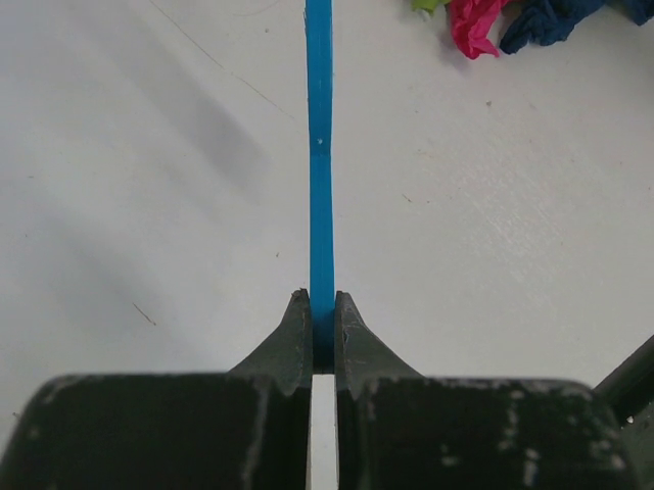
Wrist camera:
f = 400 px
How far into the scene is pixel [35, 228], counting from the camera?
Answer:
roughly 33.0 centimeters
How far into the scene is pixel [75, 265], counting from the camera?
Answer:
roughly 33.3 centimeters
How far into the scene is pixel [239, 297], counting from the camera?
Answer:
roughly 33.7 centimeters
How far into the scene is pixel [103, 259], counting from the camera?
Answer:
roughly 33.3 centimeters
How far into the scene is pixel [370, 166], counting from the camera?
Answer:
roughly 33.2 centimeters
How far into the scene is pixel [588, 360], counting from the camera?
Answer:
roughly 34.7 centimeters
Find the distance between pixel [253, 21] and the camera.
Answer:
roughly 32.4 centimeters
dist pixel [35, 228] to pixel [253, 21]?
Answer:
roughly 24.9 centimeters
